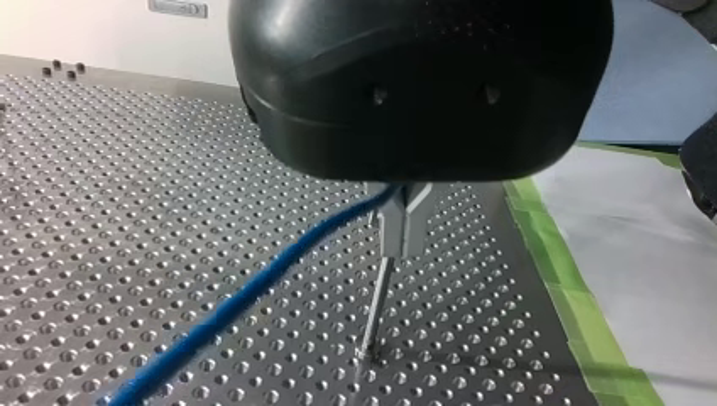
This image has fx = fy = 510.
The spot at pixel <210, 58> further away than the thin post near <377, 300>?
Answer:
Yes.
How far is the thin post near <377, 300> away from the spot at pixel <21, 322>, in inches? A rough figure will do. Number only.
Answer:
9
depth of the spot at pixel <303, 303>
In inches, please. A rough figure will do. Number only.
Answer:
15
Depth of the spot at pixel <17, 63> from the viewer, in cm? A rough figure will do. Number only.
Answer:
65
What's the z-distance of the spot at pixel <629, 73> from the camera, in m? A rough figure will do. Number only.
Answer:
0.89
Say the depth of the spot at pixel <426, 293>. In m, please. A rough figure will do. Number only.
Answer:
0.40
